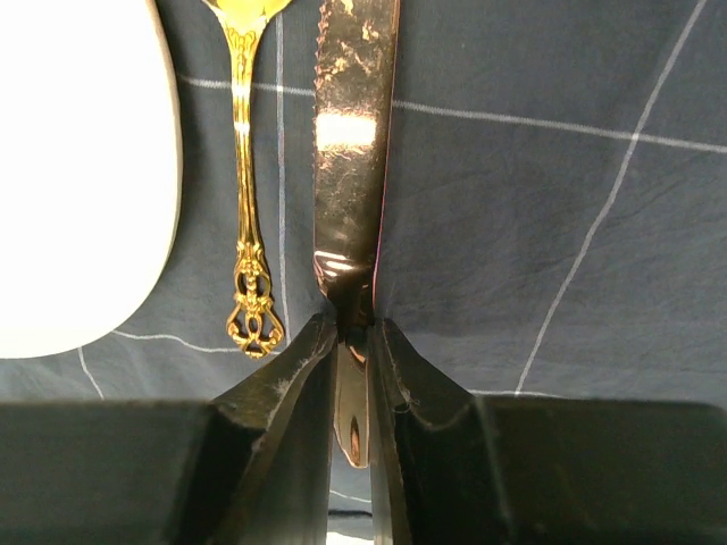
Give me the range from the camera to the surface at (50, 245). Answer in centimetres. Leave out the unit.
14.0

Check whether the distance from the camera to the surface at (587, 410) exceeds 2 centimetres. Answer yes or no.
yes

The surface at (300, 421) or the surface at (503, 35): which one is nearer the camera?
surface at (300, 421)

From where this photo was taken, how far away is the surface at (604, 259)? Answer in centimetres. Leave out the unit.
12.7

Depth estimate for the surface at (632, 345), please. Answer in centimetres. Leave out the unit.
14.5

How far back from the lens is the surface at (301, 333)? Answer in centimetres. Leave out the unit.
11.9

